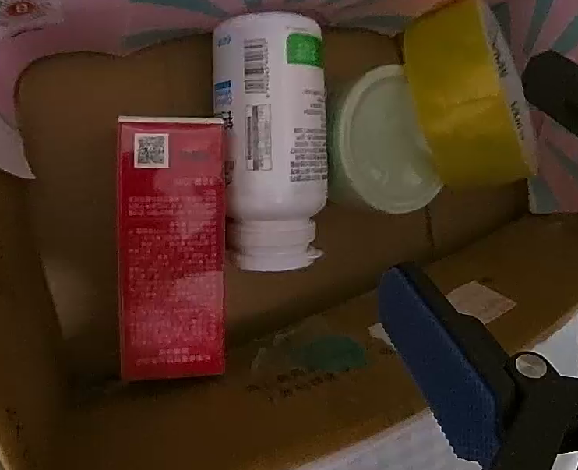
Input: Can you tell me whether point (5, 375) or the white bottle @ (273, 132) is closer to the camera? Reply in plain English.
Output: Point (5, 375), by the look of it.
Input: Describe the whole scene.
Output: Looking down into a box, there is a red carton with a QR code and pale printed text lying next to a white bottle with its cap toward the bottom of the view. To the right are a pale green round container and a yellow round item leaning against it. Dark gripper fingers, one with a blue pad, reach in from the right side.
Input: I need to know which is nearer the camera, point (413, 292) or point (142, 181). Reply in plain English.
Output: That's point (413, 292).
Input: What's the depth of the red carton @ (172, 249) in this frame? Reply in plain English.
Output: The camera is 17.3 centimeters from the red carton @ (172, 249).
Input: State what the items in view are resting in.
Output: An open cardboard box.
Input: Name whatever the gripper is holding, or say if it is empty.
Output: Nothing; it's empty.
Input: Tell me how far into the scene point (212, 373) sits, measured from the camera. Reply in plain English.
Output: Point (212, 373) sits about 18.7 centimeters away.
